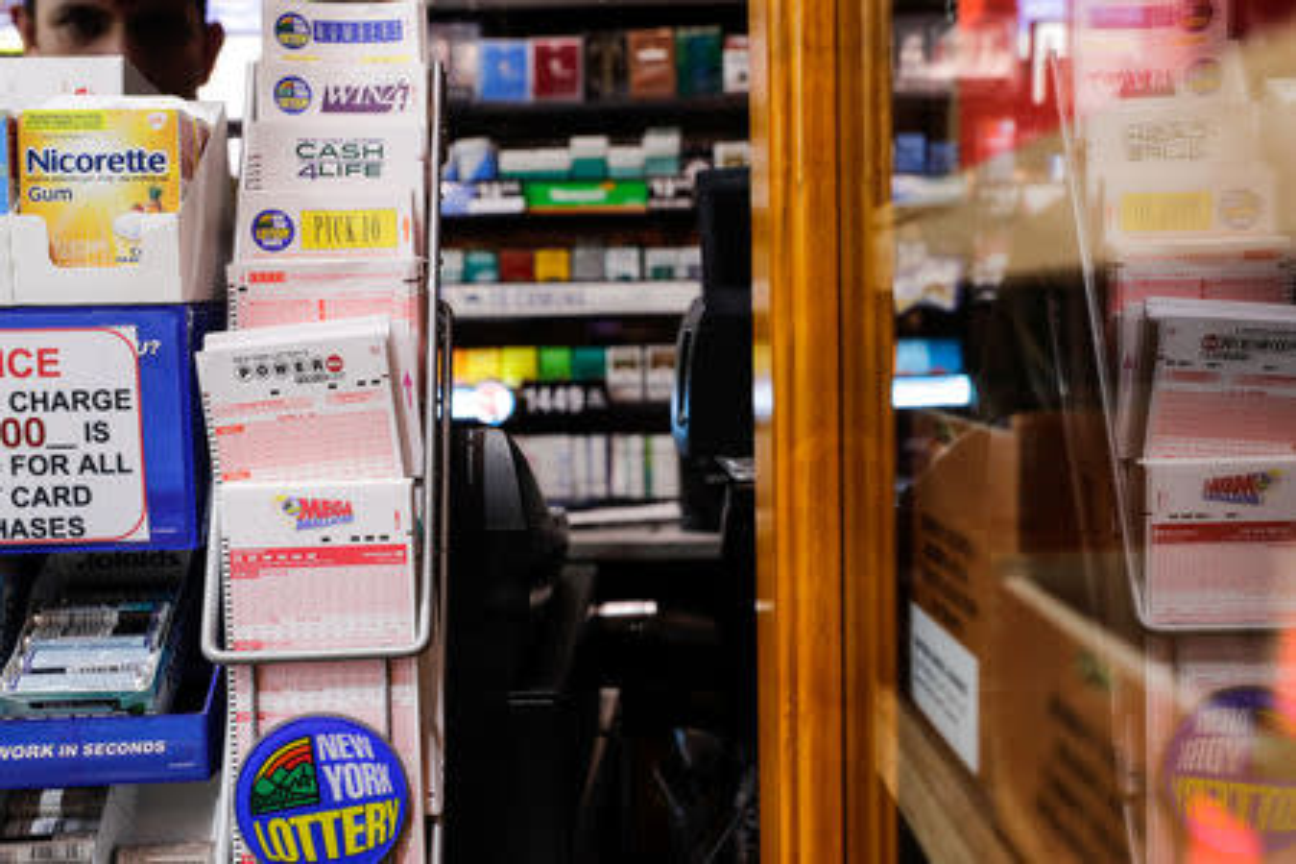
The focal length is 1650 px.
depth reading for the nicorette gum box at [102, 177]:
73 centimeters.
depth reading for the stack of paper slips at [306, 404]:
70 centimeters.
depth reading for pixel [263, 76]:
77 centimeters.
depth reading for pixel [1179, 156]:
63 centimeters.
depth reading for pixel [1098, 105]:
65 centimeters.
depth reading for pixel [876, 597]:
72 centimeters.
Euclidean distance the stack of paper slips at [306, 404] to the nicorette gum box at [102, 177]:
14 centimeters.
